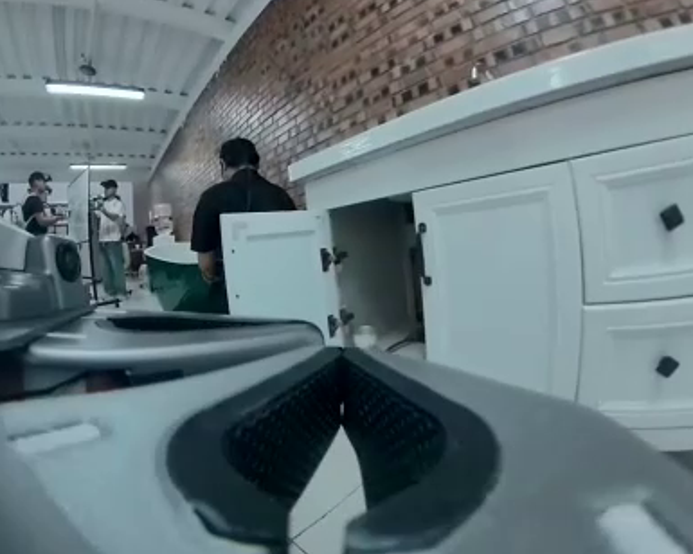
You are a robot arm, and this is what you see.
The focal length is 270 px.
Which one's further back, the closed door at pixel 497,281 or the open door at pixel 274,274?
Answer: the open door
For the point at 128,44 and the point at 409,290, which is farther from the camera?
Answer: the point at 128,44
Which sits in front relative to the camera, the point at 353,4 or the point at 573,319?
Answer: the point at 573,319
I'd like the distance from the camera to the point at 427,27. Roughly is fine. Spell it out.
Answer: seventy-six centimetres
